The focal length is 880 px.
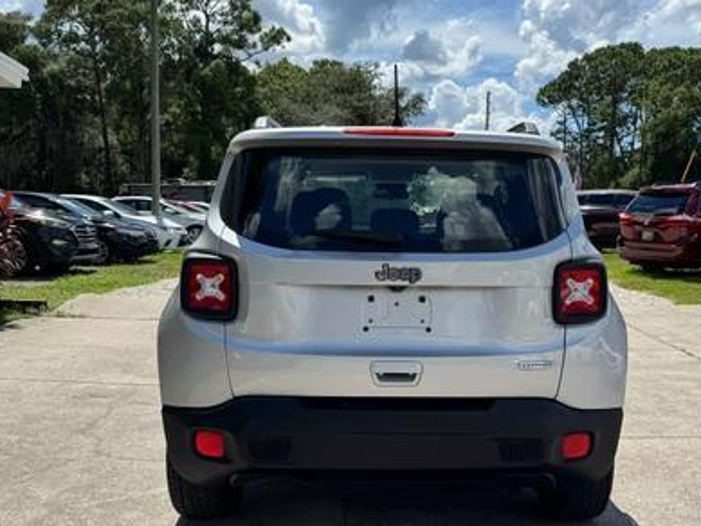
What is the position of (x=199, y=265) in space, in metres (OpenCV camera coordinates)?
(-0.58, 0.01, 3.46)

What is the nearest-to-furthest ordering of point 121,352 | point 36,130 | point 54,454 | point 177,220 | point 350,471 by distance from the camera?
point 350,471
point 54,454
point 121,352
point 177,220
point 36,130

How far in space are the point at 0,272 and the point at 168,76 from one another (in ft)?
128

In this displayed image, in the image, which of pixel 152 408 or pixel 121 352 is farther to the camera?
pixel 121 352

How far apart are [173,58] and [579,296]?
47.3 meters

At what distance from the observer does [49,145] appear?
49.0 meters

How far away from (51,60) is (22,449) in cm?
4513

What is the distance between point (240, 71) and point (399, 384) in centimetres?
4890

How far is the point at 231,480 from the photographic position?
11.6ft

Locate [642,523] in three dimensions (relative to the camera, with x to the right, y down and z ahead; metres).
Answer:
(1.39, 1.24, 4.07)

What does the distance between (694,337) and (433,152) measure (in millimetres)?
7208

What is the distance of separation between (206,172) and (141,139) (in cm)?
425

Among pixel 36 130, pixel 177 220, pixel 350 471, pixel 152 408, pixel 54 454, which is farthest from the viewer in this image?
pixel 36 130

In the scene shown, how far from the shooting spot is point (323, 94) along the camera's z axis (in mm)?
58049

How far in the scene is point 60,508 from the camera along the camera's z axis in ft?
14.1

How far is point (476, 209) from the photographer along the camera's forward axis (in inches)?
137

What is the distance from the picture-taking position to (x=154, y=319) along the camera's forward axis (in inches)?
433

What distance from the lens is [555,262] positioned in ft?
11.1

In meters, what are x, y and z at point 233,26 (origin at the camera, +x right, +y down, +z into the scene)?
(-6.57, -13.38, 51.08)

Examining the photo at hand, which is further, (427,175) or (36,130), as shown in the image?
(36,130)

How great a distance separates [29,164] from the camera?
4964 centimetres

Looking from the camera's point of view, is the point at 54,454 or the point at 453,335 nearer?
the point at 453,335

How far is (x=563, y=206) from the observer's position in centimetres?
350
